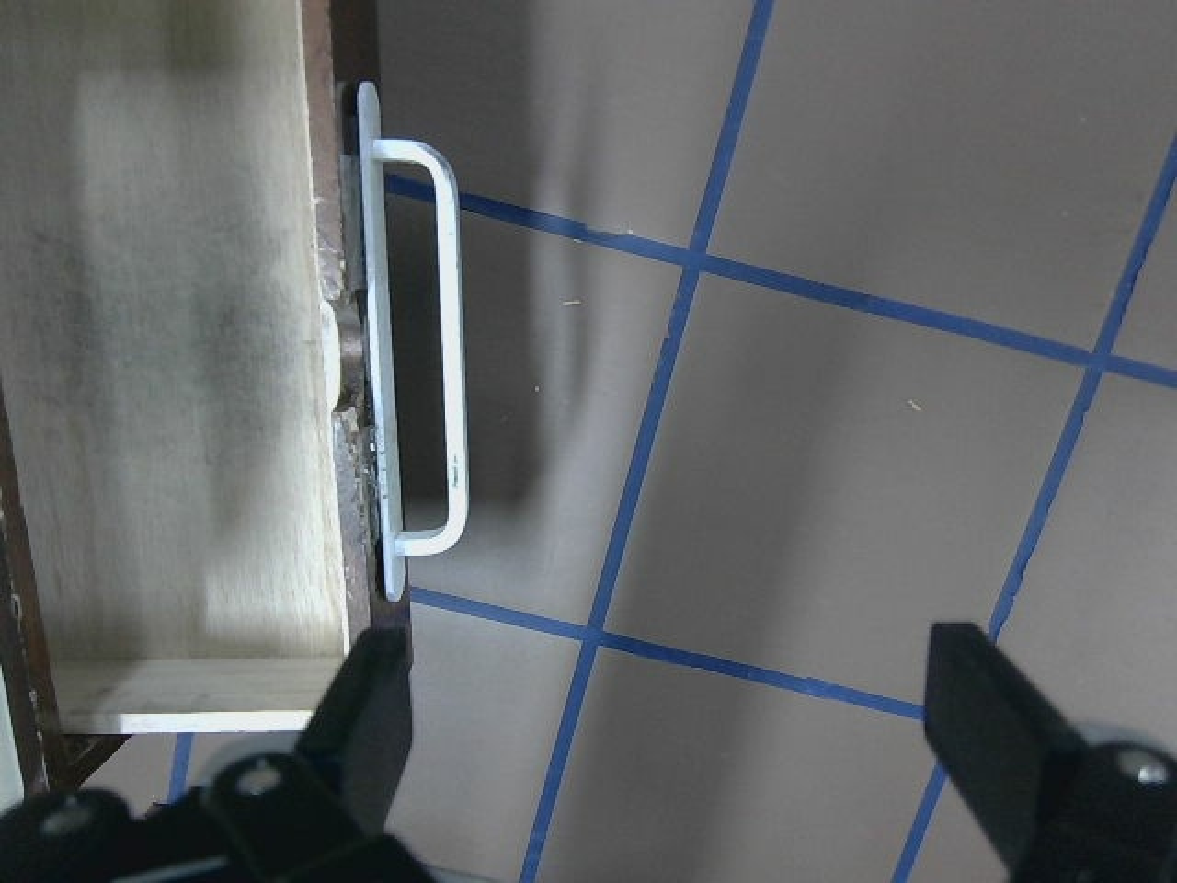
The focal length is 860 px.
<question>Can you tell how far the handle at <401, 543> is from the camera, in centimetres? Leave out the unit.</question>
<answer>35.3</answer>
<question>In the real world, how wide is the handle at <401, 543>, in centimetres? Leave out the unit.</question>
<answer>3.6</answer>
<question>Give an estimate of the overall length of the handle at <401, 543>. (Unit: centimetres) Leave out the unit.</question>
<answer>16.2</answer>
